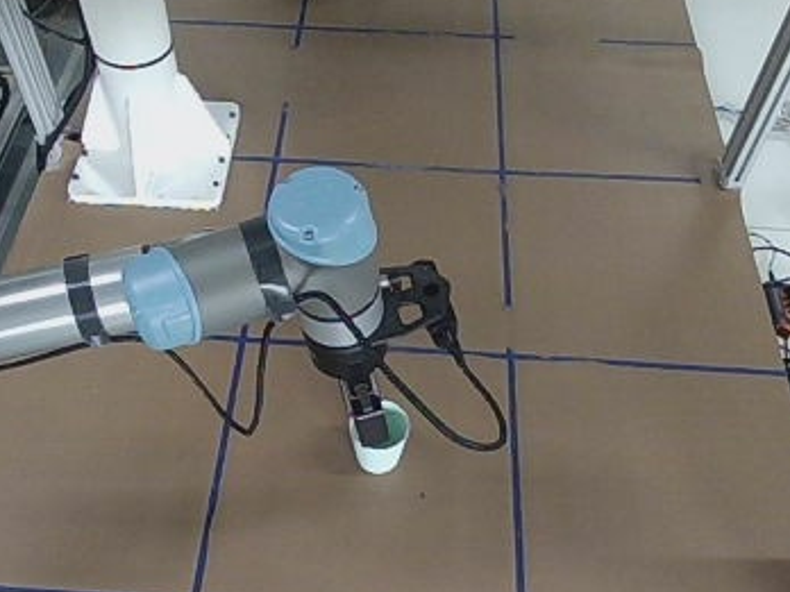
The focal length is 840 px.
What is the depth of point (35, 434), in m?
1.16
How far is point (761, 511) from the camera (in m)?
1.10
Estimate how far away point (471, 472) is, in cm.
112.7
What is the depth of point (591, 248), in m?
1.36
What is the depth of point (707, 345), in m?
1.25
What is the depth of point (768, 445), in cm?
115.1
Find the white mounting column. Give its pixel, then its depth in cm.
(144, 134), 136.0 cm
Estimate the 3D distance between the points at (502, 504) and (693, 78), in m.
1.02
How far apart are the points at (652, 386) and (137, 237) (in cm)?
83.8
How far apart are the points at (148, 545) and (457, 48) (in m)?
1.17
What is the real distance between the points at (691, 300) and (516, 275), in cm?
27.0
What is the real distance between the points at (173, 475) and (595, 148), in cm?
94.5
